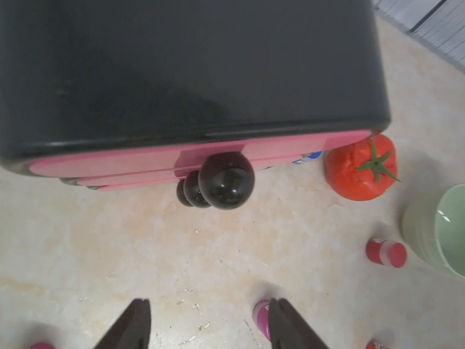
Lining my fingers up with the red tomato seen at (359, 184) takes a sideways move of 18.3 cm to the right.
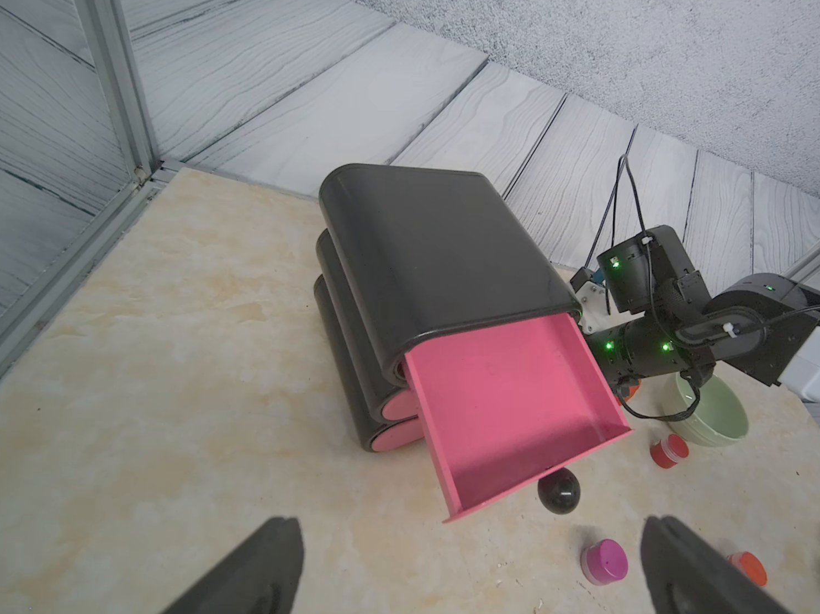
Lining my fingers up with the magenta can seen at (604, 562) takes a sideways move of 13.6 cm to the right.
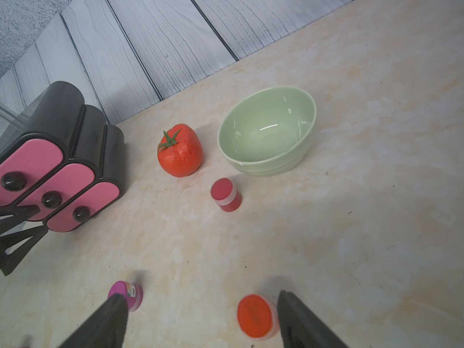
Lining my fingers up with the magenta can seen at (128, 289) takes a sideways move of 9.9 cm to the left.
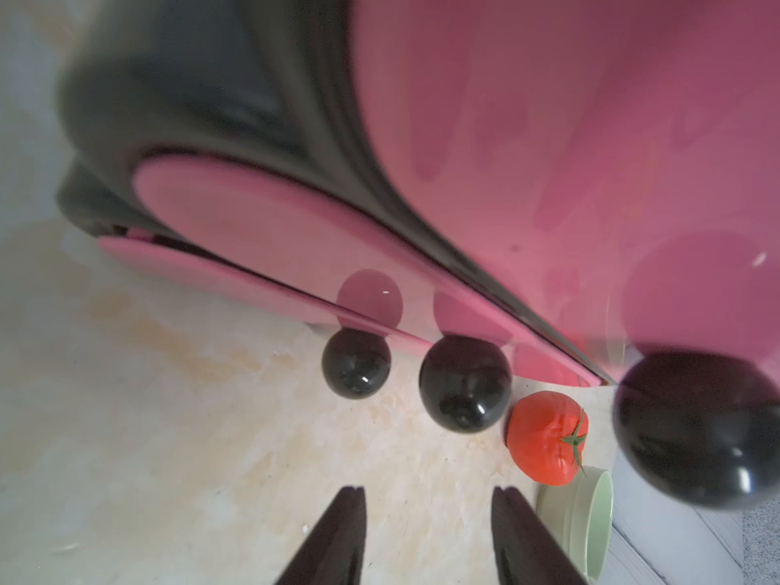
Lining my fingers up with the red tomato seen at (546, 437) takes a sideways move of 10.9 cm to the right.
